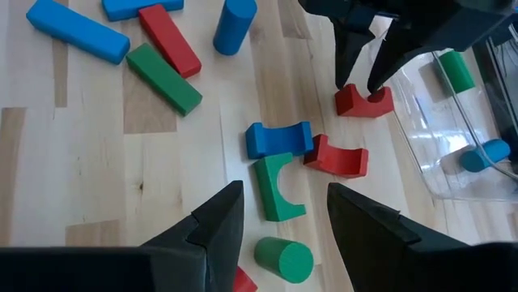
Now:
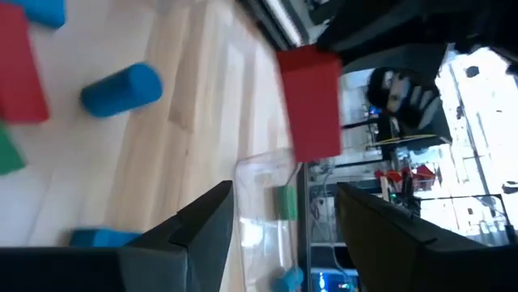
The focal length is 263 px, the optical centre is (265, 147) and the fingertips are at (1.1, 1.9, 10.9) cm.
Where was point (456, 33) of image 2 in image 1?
out of view
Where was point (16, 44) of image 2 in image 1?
[167, 27]
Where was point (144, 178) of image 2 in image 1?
[281, 88]
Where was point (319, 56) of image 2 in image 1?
out of view
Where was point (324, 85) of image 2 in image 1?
out of view
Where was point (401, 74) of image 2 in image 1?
out of view
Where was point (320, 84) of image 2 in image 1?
out of view
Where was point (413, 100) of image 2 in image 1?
out of view
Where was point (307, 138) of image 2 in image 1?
out of view
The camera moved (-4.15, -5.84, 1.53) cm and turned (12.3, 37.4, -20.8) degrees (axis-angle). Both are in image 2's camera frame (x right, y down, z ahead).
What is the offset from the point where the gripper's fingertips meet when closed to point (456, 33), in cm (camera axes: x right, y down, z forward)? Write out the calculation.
Same point in image 1: out of view, so can't triangulate
Estimated depth ≈ 16.1 cm
Right of the camera ≈ 11.8 cm
Down from the camera ≈ -7.1 cm
From the fingertips = (right, down, depth) − fingertips = (11.8, -7.1, 16.1) − (1.1, 1.9, 10.9) = (10.7, -9.0, 5.2) cm
Between the fingers? no
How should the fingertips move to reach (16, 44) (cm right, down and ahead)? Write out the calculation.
Same point in image 1: (167, 27)
Lens distortion: small
With the camera's turn undone = (167, 27) rotated by (-12.3, -37.4, 20.8) degrees = (-24, -32)
Shift in y = -32 − 44 = -76 px
Pixels from centre = -32 − 147 = -179 px
Depth = (focal length × move down − pixels from centre × move ahead) / shift = (263 × (-5.84) − (-179) × 1.53) / (-76) = (-1535.92 − (-273.87)) / (-76) = -1262.05 / (-76) = 16.6 cm
Right of the camera ≈ -16.0 cm
Down from the camera ≈ -6.6 cm
From the fingertips = (right, down, depth) − fingertips = (-16.0, -6.6, 16.6) − (1.1, 1.9, 10.9) = (-17.1, -8.5, 5.7) cm
Between the fingers? no
